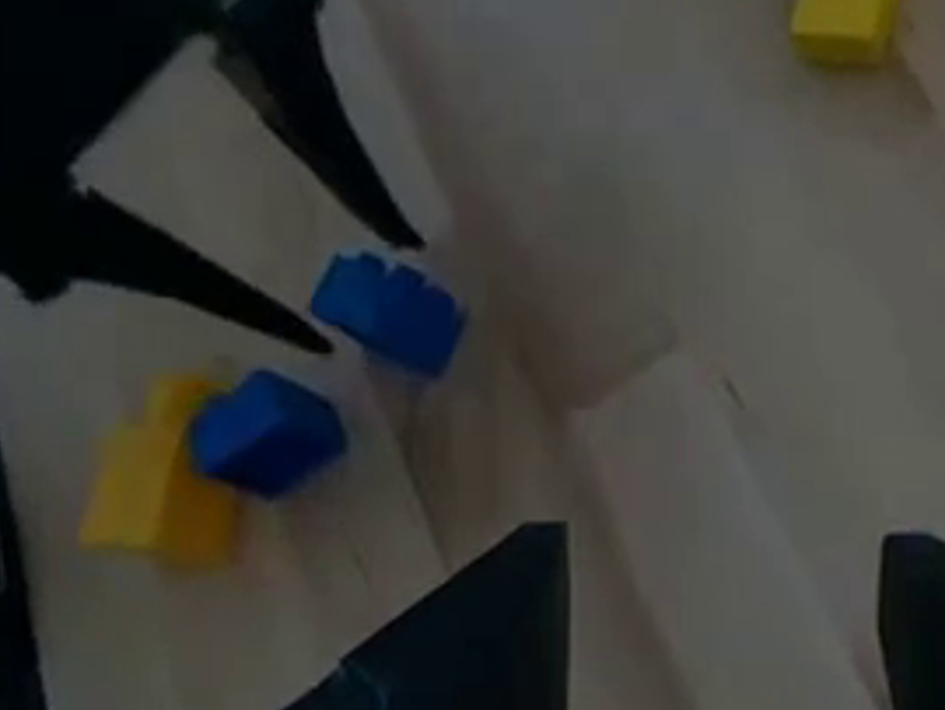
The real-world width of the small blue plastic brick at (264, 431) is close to 38 mm.
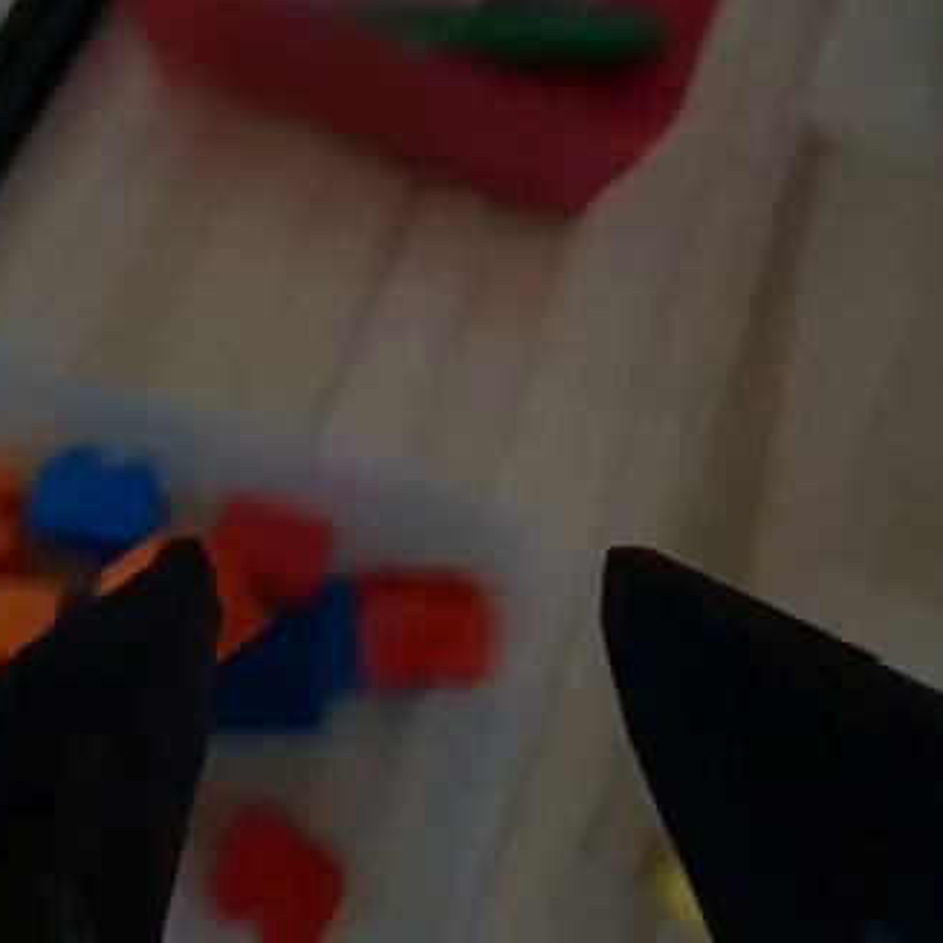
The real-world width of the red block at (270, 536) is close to 22 mm.
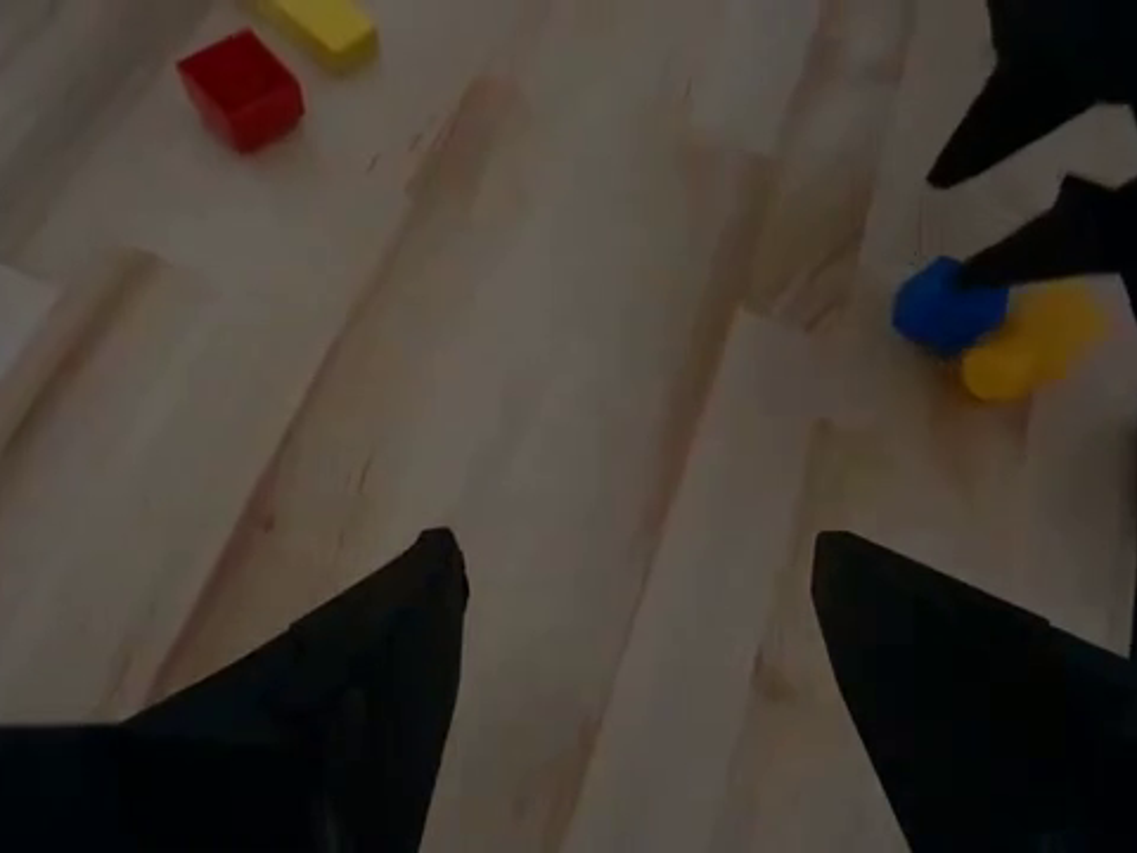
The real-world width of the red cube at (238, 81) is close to 36 mm.
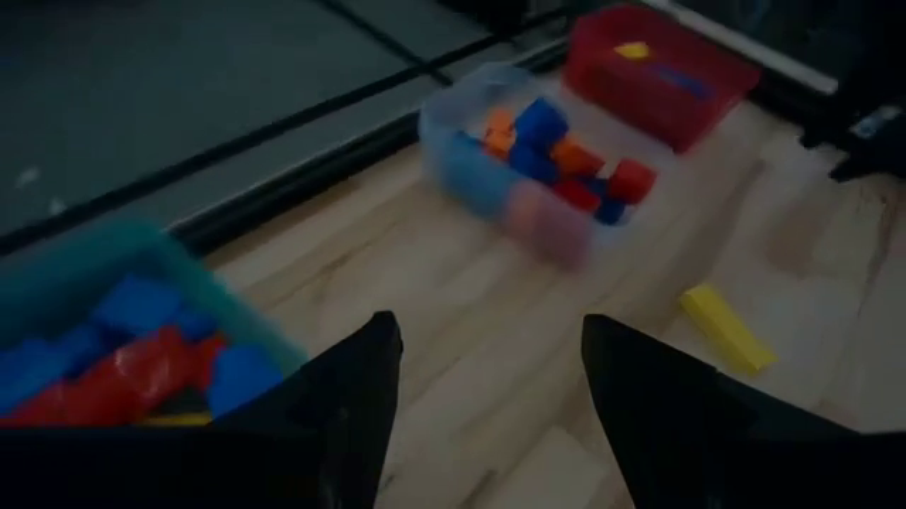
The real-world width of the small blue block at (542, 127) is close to 35 mm.
